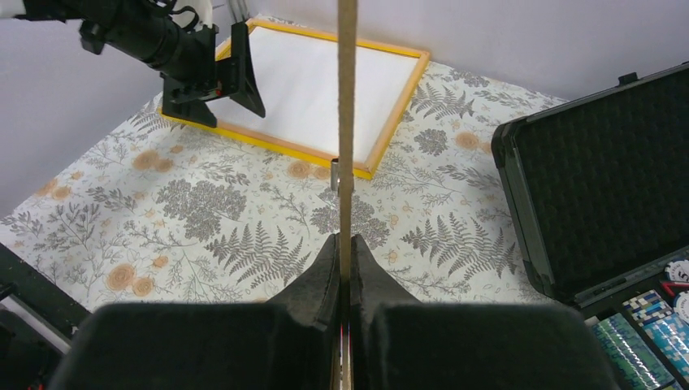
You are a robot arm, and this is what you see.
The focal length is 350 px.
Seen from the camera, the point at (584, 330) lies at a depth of 32 millimetres.
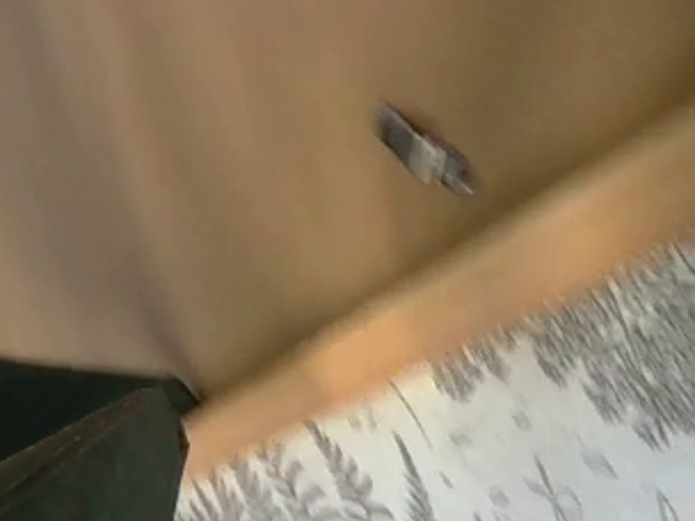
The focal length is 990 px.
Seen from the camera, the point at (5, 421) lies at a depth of 272 millimetres.
